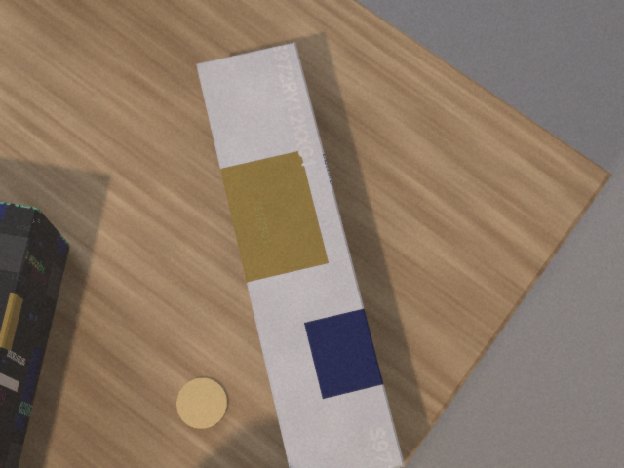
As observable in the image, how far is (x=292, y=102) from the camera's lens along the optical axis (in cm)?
45.3

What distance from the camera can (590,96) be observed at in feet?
4.406

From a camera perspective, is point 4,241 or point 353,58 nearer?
point 4,241

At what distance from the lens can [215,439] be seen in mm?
454

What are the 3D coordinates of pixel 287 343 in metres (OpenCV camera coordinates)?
(-0.010, 0.044, 0.426)

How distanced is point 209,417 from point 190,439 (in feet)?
0.039

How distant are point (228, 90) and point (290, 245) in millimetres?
73

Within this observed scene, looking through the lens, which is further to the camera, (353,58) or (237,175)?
(353,58)

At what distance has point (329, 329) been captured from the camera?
428 millimetres

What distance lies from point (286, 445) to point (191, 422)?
0.056 m

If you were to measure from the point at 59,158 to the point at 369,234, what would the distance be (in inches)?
5.68

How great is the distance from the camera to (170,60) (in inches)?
19.62

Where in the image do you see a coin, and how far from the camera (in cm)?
[202, 403], 45.6 cm

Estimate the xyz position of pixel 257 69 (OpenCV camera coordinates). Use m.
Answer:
(-0.023, -0.070, 0.457)

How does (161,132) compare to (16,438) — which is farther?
(161,132)

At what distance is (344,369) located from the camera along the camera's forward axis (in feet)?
1.391

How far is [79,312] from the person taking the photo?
0.468m

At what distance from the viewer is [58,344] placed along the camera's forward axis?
464 mm
